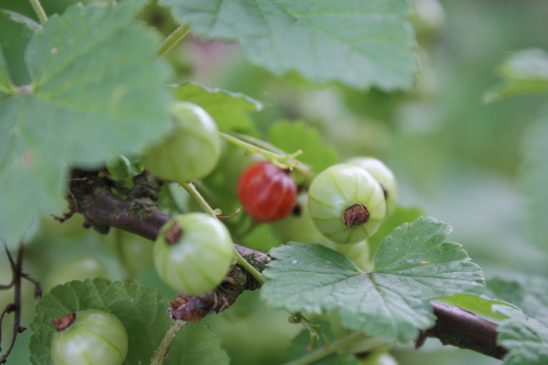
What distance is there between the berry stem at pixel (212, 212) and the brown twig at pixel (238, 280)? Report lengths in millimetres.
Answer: 10 mm.
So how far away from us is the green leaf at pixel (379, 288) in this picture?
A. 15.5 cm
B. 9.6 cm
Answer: B. 9.6 cm
